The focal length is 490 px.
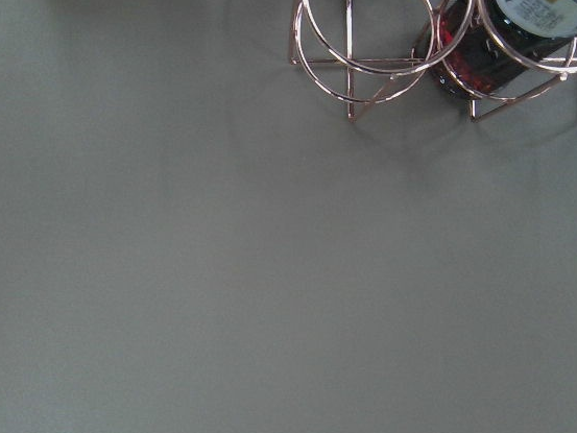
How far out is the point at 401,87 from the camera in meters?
0.359

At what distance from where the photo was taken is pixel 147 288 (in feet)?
1.153

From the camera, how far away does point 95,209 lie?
13.79 inches

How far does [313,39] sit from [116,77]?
146mm

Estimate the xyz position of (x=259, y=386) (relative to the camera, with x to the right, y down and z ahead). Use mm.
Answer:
(-22, 125, 355)

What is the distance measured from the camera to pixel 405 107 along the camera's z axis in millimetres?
360

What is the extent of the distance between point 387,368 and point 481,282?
0.094 m

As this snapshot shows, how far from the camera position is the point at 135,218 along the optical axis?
1.152 feet

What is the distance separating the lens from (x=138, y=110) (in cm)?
35.2

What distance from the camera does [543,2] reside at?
0.233 meters

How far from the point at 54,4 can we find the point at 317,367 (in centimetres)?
32.8

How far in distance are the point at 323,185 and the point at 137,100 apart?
149 mm

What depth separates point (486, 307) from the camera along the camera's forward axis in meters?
0.361

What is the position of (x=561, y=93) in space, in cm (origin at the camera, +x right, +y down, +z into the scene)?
(20.1, -9.1, 36.4)

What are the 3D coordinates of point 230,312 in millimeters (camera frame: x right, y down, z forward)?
(-43, 71, 354)

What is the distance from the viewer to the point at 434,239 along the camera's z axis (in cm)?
36.0

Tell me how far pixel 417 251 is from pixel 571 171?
128mm

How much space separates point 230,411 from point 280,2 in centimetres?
30.2
